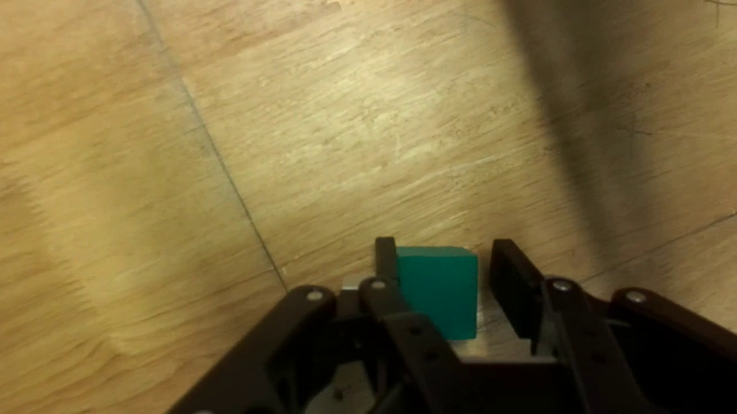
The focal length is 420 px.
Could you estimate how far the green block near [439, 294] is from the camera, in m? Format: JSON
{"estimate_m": 0.162}
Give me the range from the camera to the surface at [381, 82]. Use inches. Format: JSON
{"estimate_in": 7.0}
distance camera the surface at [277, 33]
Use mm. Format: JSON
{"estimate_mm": 175}
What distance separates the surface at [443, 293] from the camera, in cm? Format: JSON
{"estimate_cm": 16.2}
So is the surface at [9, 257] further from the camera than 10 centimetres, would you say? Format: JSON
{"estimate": true}
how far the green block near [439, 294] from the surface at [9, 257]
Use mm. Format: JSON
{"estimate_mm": 177}
